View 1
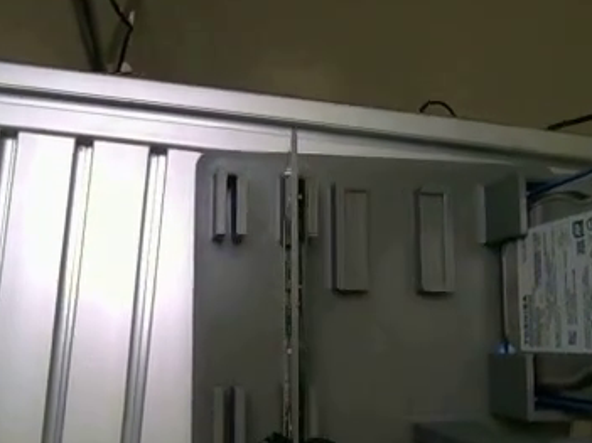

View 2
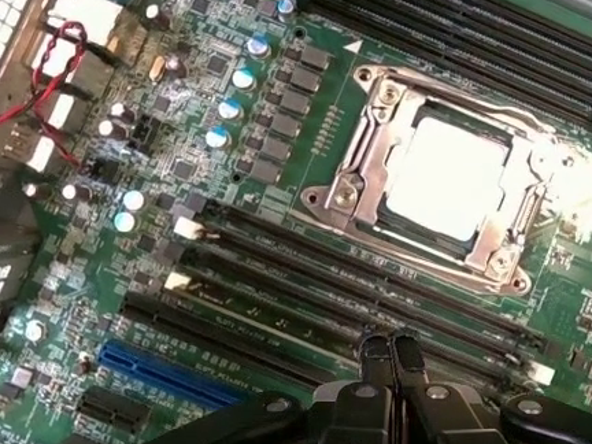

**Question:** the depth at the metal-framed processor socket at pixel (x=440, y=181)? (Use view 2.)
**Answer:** The depth is 215 mm.

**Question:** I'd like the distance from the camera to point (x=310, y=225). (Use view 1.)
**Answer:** Maybe 333 mm.

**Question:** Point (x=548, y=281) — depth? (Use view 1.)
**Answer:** Close to 321 mm.

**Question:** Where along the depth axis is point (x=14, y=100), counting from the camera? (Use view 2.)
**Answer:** Close to 207 mm.

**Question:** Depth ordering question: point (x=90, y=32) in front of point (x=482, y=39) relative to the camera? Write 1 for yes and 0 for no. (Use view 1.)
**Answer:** 1

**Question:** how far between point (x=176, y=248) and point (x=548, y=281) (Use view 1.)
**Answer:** Around 184 mm, point to point.

